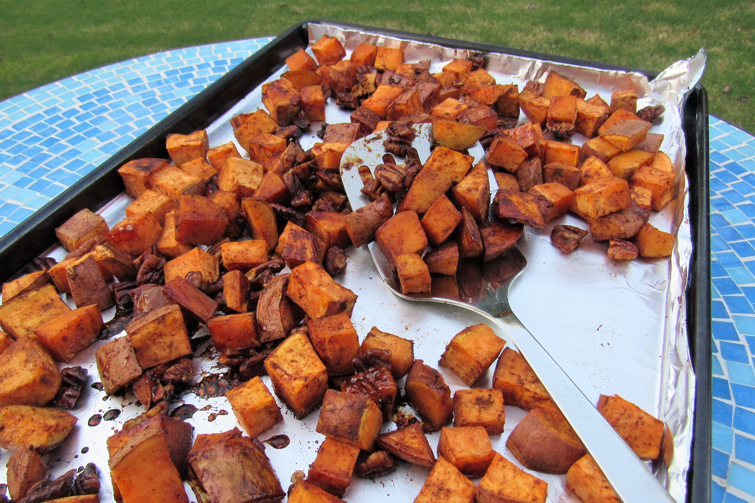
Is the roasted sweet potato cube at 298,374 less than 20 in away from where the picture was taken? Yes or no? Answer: yes
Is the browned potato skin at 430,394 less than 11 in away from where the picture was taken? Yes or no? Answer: yes
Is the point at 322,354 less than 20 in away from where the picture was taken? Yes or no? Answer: yes
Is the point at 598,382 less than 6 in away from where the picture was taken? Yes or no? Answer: no
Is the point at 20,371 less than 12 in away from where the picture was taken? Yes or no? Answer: yes
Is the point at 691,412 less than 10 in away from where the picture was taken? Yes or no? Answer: yes
